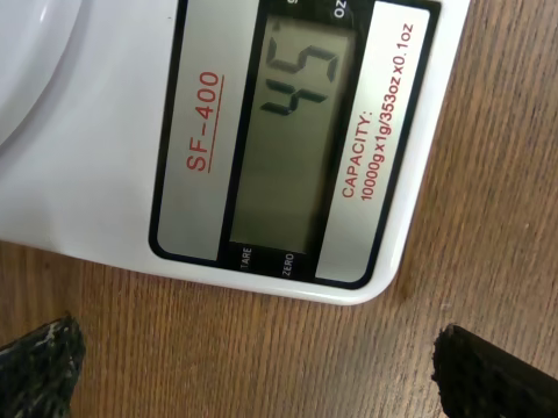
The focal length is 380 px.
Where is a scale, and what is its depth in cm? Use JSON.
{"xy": [184, 139], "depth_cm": 8.7}
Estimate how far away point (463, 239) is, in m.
0.105
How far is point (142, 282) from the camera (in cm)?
12.0
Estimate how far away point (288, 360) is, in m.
0.119
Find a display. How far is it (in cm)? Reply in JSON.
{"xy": [307, 48], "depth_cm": 8.3}
